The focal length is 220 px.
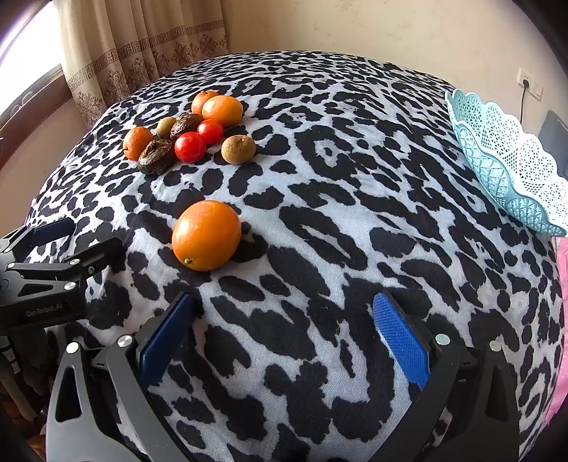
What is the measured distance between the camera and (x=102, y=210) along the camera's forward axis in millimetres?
159

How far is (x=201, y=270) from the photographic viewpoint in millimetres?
114

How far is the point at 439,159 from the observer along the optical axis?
0.540 feet

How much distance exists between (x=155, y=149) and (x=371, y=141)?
0.205m

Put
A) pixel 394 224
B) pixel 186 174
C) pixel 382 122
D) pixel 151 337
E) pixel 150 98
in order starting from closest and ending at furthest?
pixel 151 337 → pixel 394 224 → pixel 186 174 → pixel 382 122 → pixel 150 98

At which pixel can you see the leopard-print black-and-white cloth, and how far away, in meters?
(319, 185), 0.154 meters

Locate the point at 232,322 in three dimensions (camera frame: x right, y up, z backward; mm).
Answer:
(-24, -45, -101)

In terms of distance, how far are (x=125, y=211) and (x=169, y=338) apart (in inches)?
5.27

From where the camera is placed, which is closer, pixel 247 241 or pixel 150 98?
pixel 247 241

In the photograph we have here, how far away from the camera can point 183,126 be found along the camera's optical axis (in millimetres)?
183

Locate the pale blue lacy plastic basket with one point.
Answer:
(503, 160)

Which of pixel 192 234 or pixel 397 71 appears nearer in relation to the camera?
pixel 192 234

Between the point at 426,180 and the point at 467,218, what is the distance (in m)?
0.049

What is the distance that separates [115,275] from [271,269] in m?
0.113

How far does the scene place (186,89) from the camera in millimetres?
306

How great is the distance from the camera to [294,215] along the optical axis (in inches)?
5.57

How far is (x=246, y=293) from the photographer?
0.111 metres

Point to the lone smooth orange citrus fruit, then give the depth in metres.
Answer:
[207, 234], 0.106 metres

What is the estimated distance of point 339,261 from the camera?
120 mm

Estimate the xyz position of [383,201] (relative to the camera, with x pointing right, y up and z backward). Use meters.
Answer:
(0.073, 0.022, -0.142)
